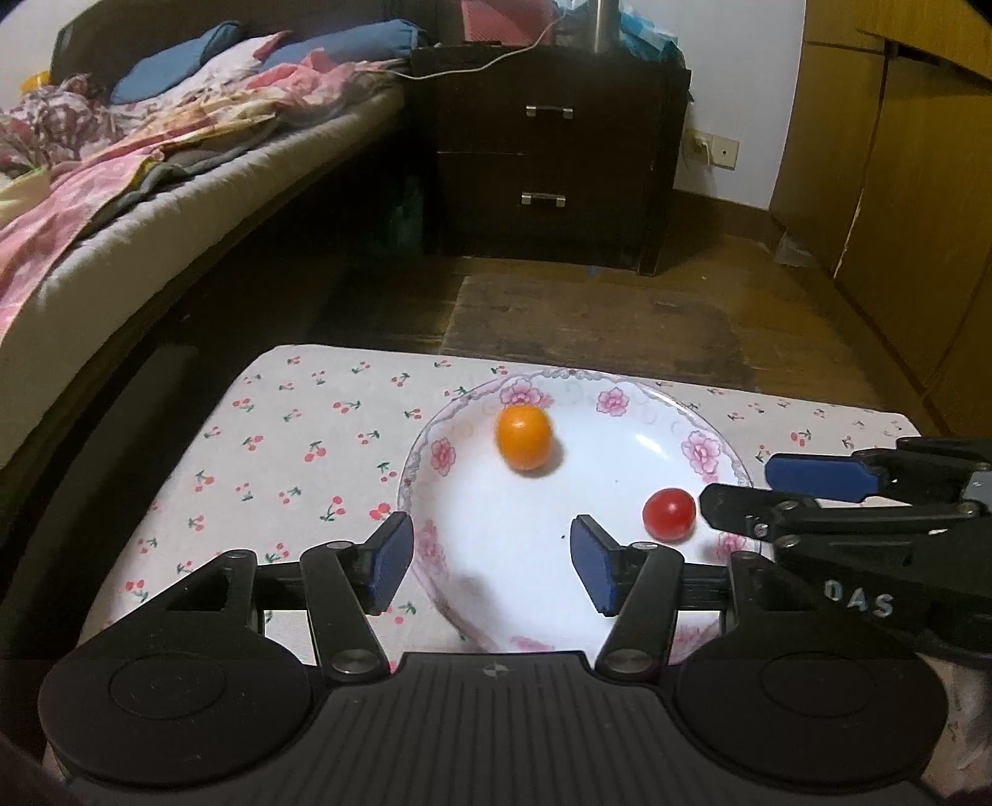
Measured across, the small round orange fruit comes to thirty-two millimetres.
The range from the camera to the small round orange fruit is two hundred thirty-eight millimetres.
